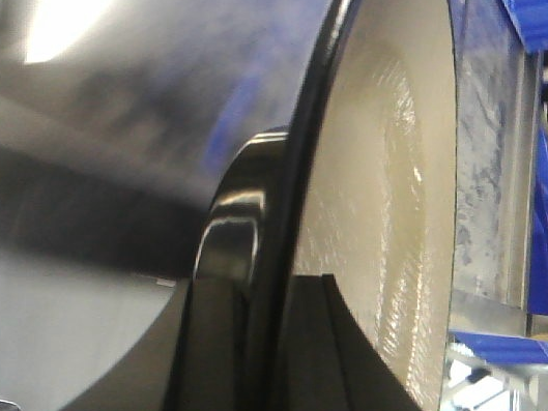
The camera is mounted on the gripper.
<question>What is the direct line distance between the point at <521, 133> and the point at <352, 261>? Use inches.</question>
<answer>about 27.3 inches</answer>
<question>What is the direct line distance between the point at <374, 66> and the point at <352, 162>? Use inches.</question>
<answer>about 1.3 inches</answer>
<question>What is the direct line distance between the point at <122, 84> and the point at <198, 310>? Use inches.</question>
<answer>about 6.5 inches</answer>
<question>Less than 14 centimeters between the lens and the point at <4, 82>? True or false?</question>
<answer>false</answer>
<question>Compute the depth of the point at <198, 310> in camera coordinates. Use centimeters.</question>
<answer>about 9.5 centimeters</answer>
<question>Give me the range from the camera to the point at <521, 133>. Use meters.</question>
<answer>about 0.788 meters</answer>
